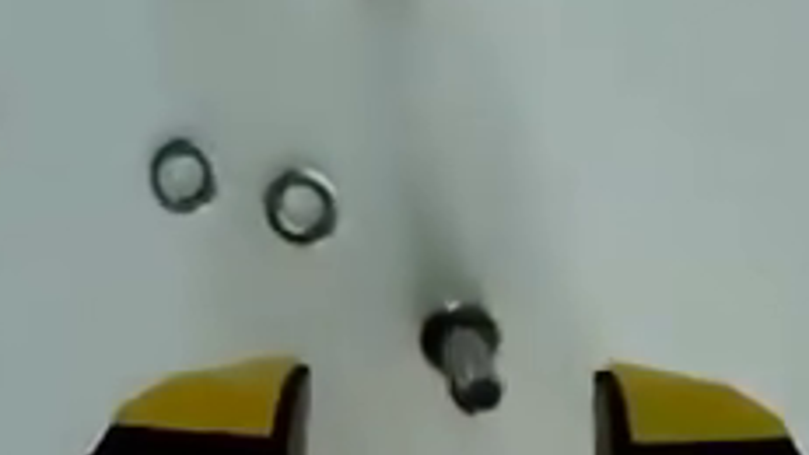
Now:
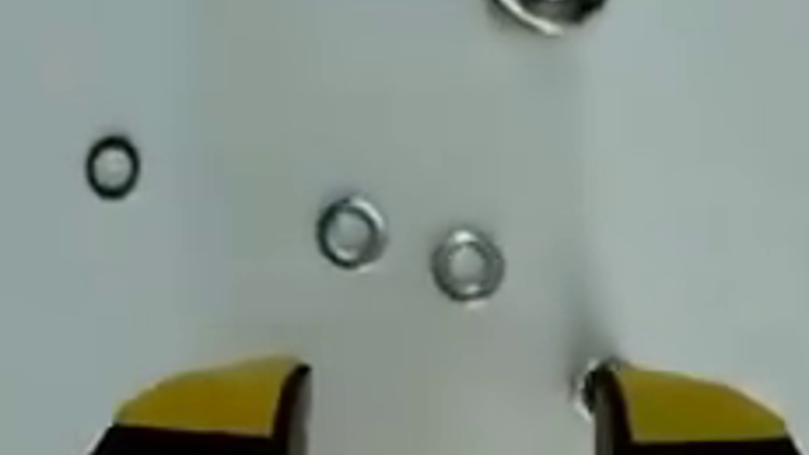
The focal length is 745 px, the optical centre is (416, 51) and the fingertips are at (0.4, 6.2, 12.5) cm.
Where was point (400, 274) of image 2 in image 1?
[234, 216]
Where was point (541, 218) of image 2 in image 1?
[382, 152]
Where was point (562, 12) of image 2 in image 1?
out of view
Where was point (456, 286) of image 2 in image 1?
[290, 227]
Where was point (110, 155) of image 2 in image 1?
out of view
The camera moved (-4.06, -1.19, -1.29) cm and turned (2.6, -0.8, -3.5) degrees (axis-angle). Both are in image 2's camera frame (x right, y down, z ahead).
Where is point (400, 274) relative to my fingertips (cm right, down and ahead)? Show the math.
Match in image 1: (234, 216)
Lens distortion: small
With the camera's turn undone = (234, 216) rotated by (-2.6, 0.8, 3.5) degrees = (232, 240)
Disparity in x = 232 − 400 = -168 px
Pixels from centre = 232 − 416 = -184 px
Depth = (focal length × move right − pixels from centre × move ahead) ÷ disparity = (745 × (-4.06) − (-184) × (-1.29)) ÷ (-168) = (-3024.7 − 237.36) ÷ (-168) = -3262.06 ÷ (-168) = 19.4 cm
Right of the camera ≈ -0.4 cm
Down from the camera ≈ 6.0 cm
Offset = (right, down, depth) − fingertips = (-0.4, 6.0, 19.4) − (0.4, 6.2, 12.5) = (-0.8, -0.2, 6.9) cm
Between the fingers? no
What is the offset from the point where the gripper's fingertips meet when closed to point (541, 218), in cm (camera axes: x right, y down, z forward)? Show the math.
Match in image 1: (382, 152)
Lens distortion: small
With the camera's turn undone = (382, 152) rotated by (-2.6, 0.8, 3.5) degrees = (385, 185)
Disparity in x = 385 − 541 = -156 px
Pixels from centre = 385 − 416 = -31 px
Depth = (focal length × move right − pixels from centre × move ahead) ÷ disparity = (745 × (-4.06) − (-31) × (-1.29)) ÷ (-156) = (-3024.7 − 39.99) ÷ (-156) = -3064.69 ÷ (-156) = 19.6 cm
Right of the camera ≈ 3.4 cm
Down from the camera ≈ 4.5 cm
Offset = (right, down, depth) − fingertips = (3.4, 4.5, 19.6) − (0.4, 6.2, 12.5) = (3.0, -1.7, 7.1) cm
Between the fingers? no
